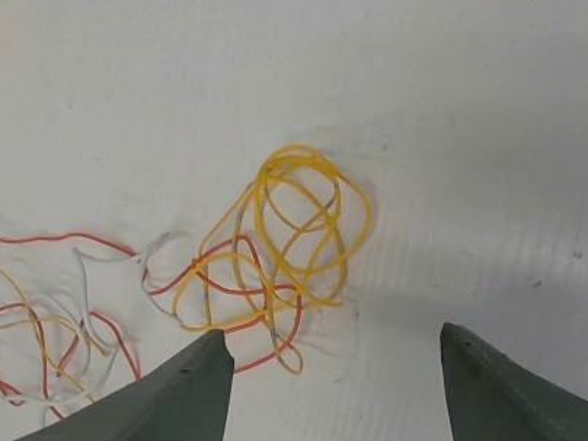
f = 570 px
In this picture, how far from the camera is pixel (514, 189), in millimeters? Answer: 195 mm
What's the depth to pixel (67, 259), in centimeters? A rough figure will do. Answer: 31 cm
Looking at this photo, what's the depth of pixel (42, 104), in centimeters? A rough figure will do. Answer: 33 cm
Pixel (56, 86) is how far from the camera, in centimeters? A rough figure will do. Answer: 33 cm
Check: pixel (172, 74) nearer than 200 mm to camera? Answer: No
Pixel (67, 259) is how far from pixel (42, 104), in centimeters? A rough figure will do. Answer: 9 cm
